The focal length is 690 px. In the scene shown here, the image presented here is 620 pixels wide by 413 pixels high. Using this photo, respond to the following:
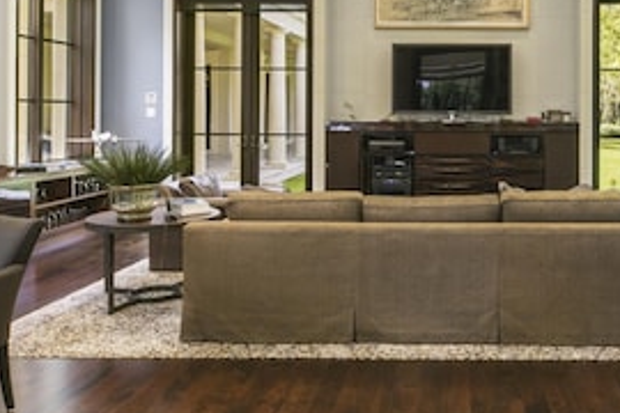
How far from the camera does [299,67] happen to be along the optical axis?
29.0ft

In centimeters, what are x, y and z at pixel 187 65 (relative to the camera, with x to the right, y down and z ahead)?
(-150, -182, 908)

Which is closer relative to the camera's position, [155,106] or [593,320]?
[593,320]

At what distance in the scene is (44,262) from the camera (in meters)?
6.65

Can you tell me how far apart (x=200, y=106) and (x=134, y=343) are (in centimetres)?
522

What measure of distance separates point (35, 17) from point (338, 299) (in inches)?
215

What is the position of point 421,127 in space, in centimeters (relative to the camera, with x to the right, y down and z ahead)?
(128, -91, 780)

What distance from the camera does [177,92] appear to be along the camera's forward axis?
904cm

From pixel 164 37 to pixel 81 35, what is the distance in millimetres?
923

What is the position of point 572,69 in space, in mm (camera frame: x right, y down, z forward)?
(3158, -1630, 7816)

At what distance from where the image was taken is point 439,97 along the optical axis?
8026mm

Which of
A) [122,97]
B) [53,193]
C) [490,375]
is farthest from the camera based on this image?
[122,97]

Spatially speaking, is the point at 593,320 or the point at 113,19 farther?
the point at 113,19

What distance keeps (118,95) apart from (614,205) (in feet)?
22.4

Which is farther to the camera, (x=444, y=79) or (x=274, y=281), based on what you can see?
(x=444, y=79)

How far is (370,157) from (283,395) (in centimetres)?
484

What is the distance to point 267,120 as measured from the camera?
356 inches

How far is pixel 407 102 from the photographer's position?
812cm

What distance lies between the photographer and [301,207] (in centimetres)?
419

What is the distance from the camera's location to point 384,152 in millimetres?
7993

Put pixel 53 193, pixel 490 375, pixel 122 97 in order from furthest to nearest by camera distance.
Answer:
pixel 122 97
pixel 53 193
pixel 490 375

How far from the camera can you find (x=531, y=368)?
362 centimetres

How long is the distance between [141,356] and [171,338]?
0.91ft
